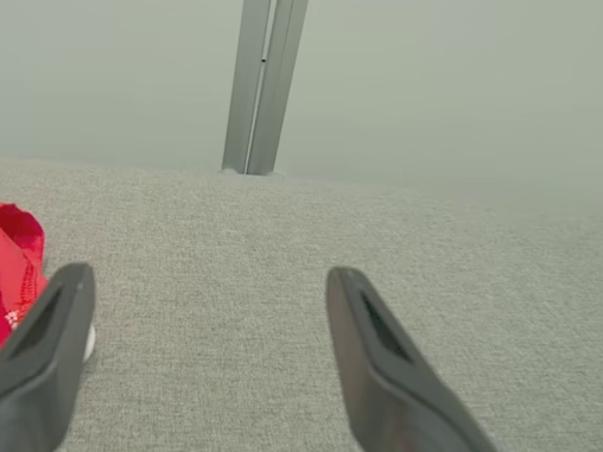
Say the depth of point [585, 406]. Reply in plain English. The camera is separated from point [585, 406] by 29.6 cm.
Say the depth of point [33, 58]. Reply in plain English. The camera is separated from point [33, 58] by 66.7 cm.
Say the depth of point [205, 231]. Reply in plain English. The camera is separated from point [205, 231] by 36.6 cm.
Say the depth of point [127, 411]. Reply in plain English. The camera is separated from point [127, 411] by 22.9 cm.
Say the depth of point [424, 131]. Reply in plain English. The camera is separated from point [424, 131] by 83.6 cm.
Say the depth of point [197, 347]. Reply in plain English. The camera is separated from point [197, 347] by 27.2 cm.
